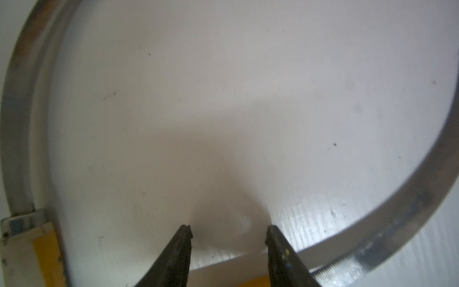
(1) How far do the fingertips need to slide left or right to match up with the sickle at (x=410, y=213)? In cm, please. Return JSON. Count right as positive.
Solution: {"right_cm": 10.4}
